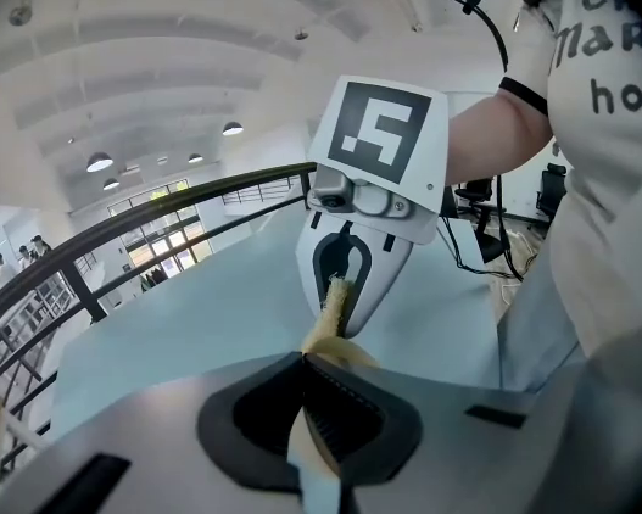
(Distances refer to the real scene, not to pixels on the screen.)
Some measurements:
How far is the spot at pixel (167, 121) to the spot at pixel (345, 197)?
approximately 224.5 inches
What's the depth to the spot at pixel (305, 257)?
approximately 6.7 inches
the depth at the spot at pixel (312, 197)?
approximately 6.0 inches
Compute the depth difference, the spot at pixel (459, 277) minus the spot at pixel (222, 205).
approximately -191.4 inches
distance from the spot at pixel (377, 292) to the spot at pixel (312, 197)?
approximately 3.8 inches
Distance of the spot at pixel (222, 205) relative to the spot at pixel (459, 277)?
approximately 241.5 inches
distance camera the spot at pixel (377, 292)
approximately 5.7 inches
